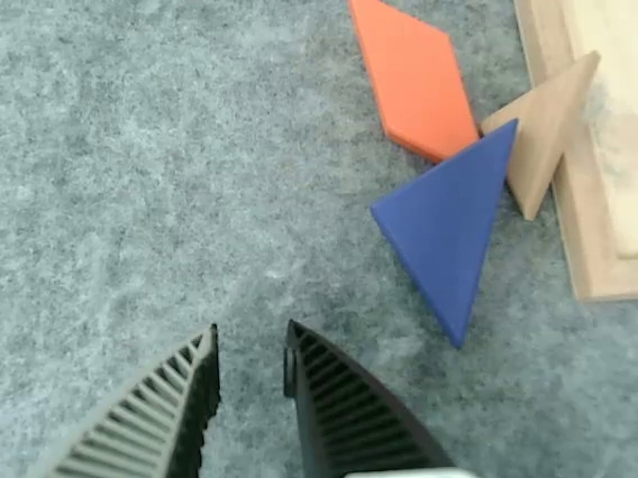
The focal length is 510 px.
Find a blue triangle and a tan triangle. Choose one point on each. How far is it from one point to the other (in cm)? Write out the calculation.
Blue triangle: at (437, 219), depth ≈ 14.4 cm
Tan triangle: at (546, 112), depth ≈ 14.6 cm
Difference across the image ≈ 4.4 cm
Depth difference = 14.6 - 14.4 = 0.2 cm
Distance = sqrt(difference across the image^2 + depth difference^2) = sqrt(4.4^2 + 0.2^2) = 4.4 cm
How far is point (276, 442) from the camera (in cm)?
14.4
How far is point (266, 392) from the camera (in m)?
0.147
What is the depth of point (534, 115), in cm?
14.8
